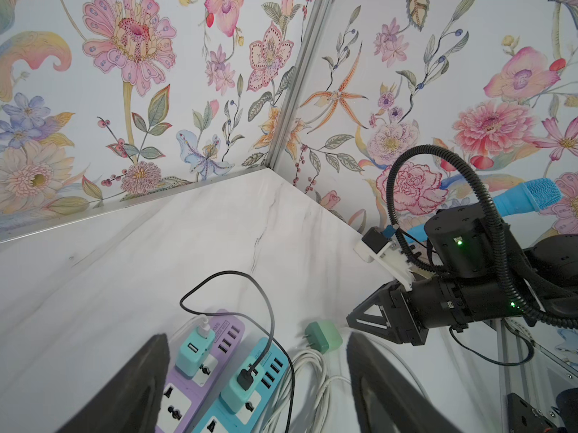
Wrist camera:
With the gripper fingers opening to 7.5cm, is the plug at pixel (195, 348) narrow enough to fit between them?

yes

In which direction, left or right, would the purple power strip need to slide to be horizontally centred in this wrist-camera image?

right

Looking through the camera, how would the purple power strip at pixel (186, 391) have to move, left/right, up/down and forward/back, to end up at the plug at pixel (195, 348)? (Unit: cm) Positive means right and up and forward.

1.2, 4.8, -0.4

